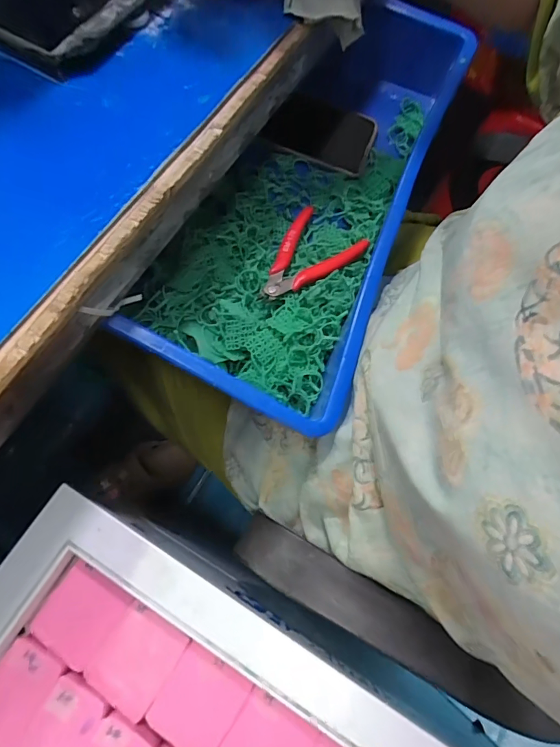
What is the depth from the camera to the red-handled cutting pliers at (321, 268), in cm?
41.7
